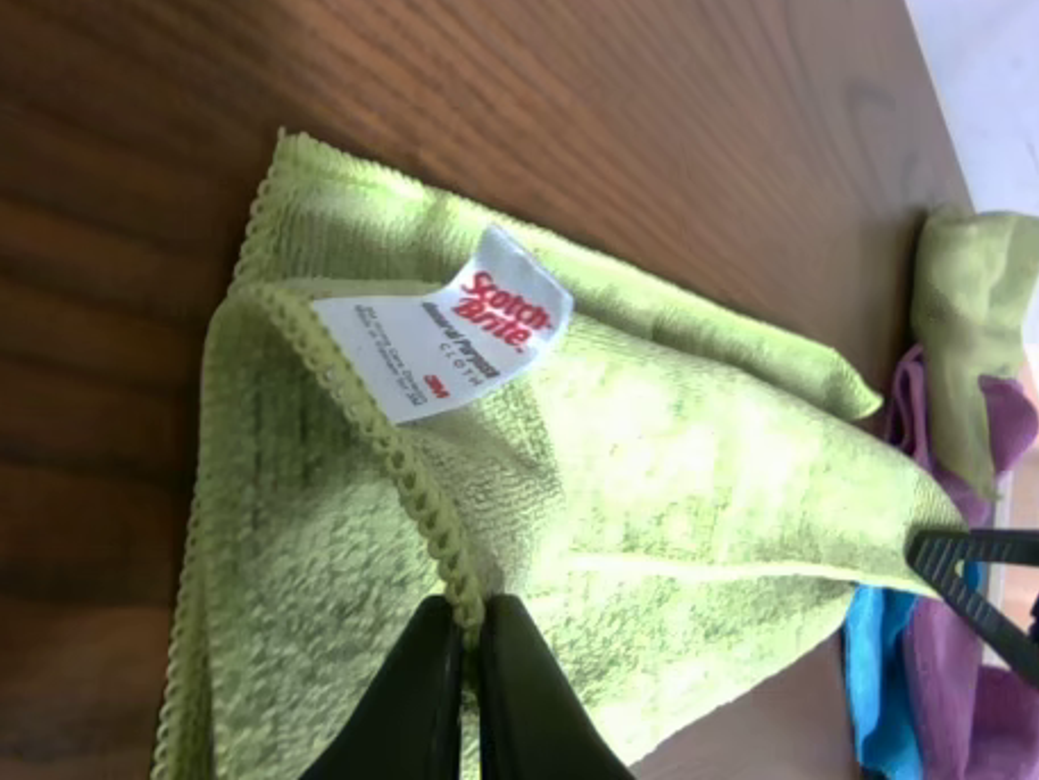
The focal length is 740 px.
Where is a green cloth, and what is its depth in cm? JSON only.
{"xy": [983, 249], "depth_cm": 47.6}
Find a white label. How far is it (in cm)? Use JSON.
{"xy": [437, 346], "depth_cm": 12.2}
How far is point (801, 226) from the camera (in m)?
0.314
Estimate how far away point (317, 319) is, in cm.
10.8
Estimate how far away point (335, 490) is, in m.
0.122
